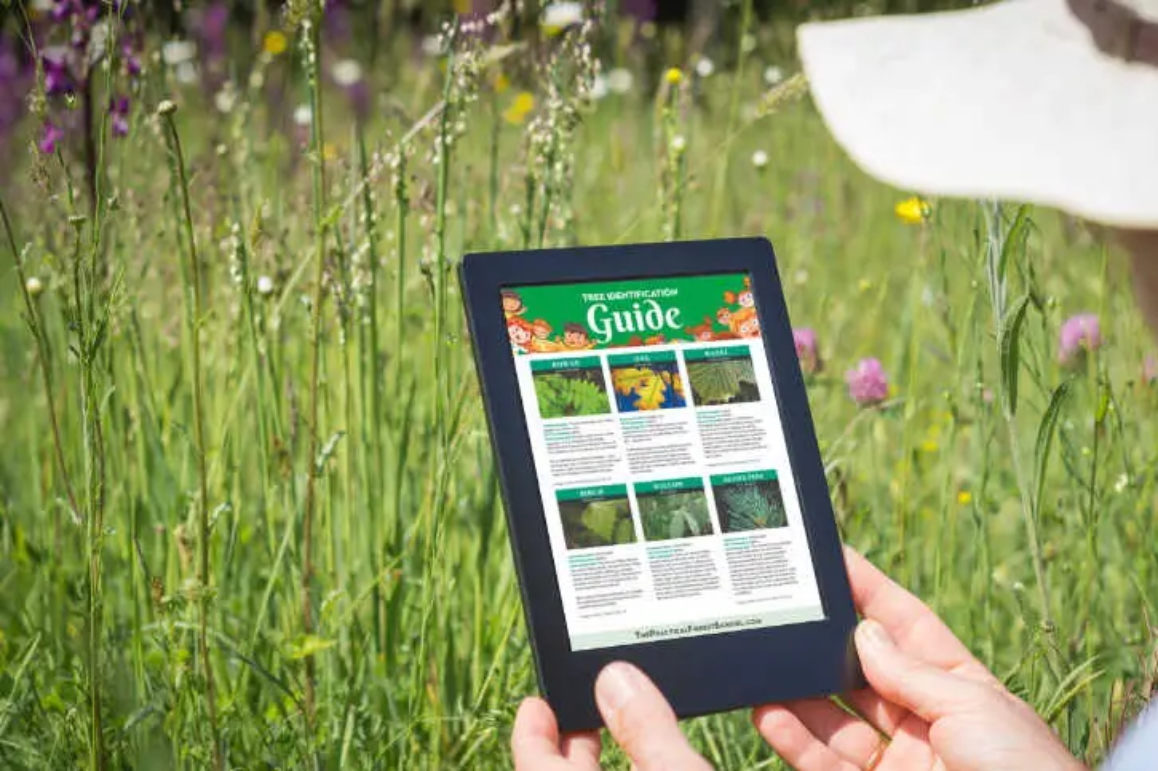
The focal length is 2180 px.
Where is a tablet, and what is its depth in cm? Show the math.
Position in the image: (658, 473)
Edges: (582, 248), (740, 703)
Size in pixels = sqrt((740 - 582)^2 + (703 - 248)^2) = 482 px
True size ≈ 16.1 cm
Depth = focal length * true size / size in pixels = 2180 * 16.1 / 482 = 72.8 cm
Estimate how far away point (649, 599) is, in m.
0.714
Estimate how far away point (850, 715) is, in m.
0.738
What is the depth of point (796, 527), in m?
0.742
